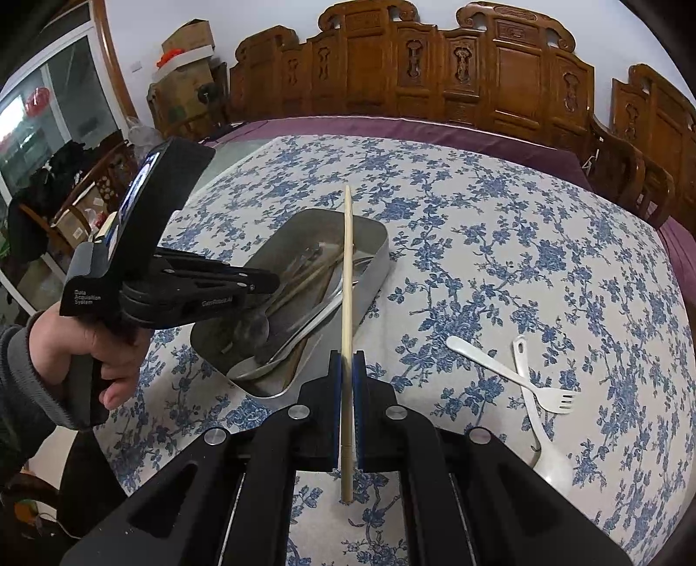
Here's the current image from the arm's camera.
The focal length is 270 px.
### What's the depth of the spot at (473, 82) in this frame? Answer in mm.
765

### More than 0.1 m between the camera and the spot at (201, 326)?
yes

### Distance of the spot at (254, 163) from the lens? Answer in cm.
59.0

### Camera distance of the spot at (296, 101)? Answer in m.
1.227

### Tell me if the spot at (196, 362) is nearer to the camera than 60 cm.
yes

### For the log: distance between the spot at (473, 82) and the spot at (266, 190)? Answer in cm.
101.2

